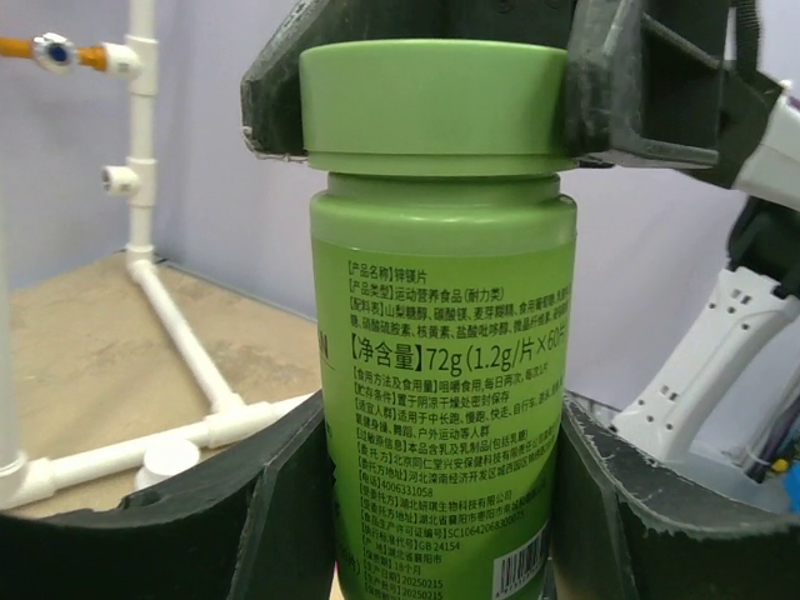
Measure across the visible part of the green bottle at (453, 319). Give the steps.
Real span ~ 4.5 cm
Opposite edges: (319, 327), (568, 313)
Apparent span = sqrt((568 - 319)**2 + (327 - 313)**2) = 249 px
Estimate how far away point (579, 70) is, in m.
0.075
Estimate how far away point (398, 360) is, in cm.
8.9
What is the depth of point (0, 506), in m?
0.425
